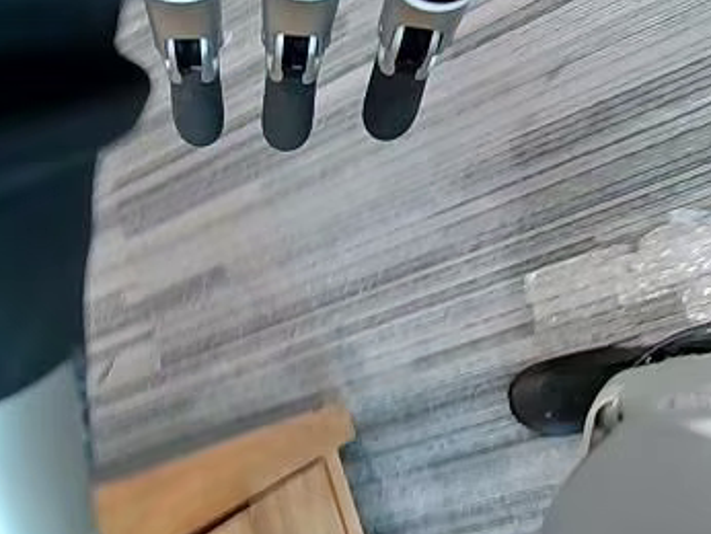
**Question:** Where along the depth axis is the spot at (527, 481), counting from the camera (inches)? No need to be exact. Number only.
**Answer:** 24

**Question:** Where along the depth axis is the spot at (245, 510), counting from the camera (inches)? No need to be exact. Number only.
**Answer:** 14

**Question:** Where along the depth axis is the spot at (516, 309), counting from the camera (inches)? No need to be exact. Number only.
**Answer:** 25

